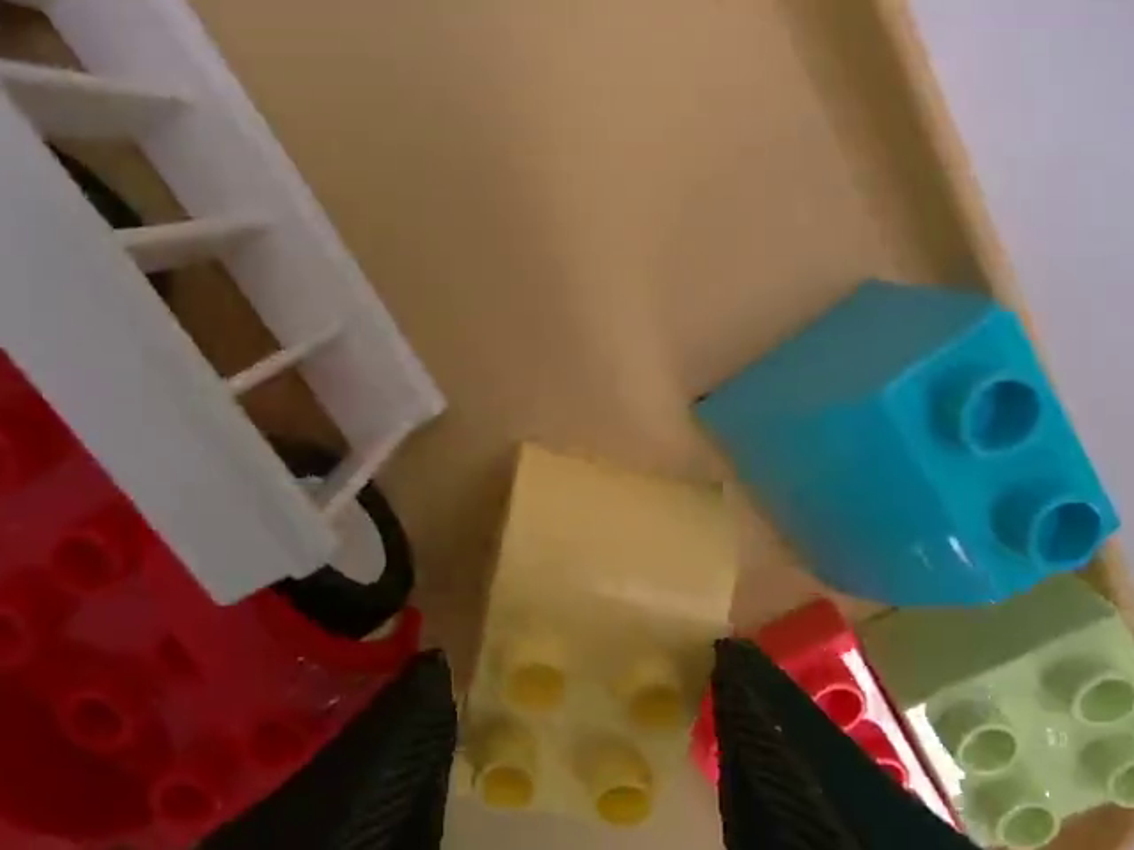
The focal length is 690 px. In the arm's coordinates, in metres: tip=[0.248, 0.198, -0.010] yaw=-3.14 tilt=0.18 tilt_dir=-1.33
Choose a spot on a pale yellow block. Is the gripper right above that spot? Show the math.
Pale yellow block: at (612, 551)
Where the gripper would land: (585, 682)
Gap right in the picture ≈ 0.004 m
Gap up in the picture ≈ 0.020 m
Picture right, in the arm's axes = (cos(yaw), sin(yaw)) = (cos(-3.14), sin(-3.14)) = (-1.000, -0.002)
Picture up, in the arm's axes = (-sin(yaw), cos(yaw)) = (0.002, -1.000)
Move = gap right × picture right + gap up × picture up = 0.004 × (-1.000, -0.002) + 0.020 × (0.002, -1.000) = (-0.004, -0.020) m
Target = tip + move = (0.248, 0.198) + (-0.004, -0.020) = (0.244, 0.178) m
Length of the move = √((-0.004)² + (-0.020)²) = 0.02040 m
Lined up (within 0.02 m)? 0.02040 ≥ 0.02, so no
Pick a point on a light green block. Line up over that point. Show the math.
Light green block: at (1019, 693)
Where the gripper would land: (585, 682)
Gap right in the picture ≈ 0.062 m
Gap up in the picture ≈ -0.004 m
Picture right, in the arm's axes = (cos(yaw), sin(yaw)) = (cos(-3.14), sin(-3.14)) = (-1.000, -0.002)
Picture up, in the arm's axes = (-sin(yaw), cos(yaw)) = (0.002, -1.000)
Move = gap right × picture right + gap up × picture up = 0.062 × (-1.000, -0.002) + (-0.004) × (0.002, -1.000) = (-0.062, 0.004) m
Target = tip + move = (0.248, 0.198) + (-0.062, 0.004) = (0.186, 0.202) m
Length of the move = √((-0.062)² + 0.004²) = 0.062 m
Lined up before the move (within 0.02 m)? 0.062 ≥ 0.02, so no
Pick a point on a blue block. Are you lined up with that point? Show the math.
Blue block: at (886, 445)
Where the gripper would land: (585, 682)
Gap right in the picture ≈ 0.034 m
Gap up in the picture ≈ 0.037 m
Picture right, in the arm's axes = (cos(yaw), sin(yaw)) = (cos(-3.14), sin(-3.14)) = (-1.000, -0.002)
Picture up, in the arm's axes = (-sin(yaw), cos(yaw)) = (0.002, -1.000)
Move = gap right × picture right + gap up × picture up = 0.034 × (-1.000, -0.002) + 0.037 × (0.002, -1.000) = (-0.034, -0.037) m
Target = tip + move = (0.248, 0.198) + (-0.034, -0.037) = (0.214, 0.161) m
Length of the move = √((-0.034)² + (-0.037)²) = 0.050 m
Lined up (within 0.02 m)? 0.050 ≥ 0.02, so no
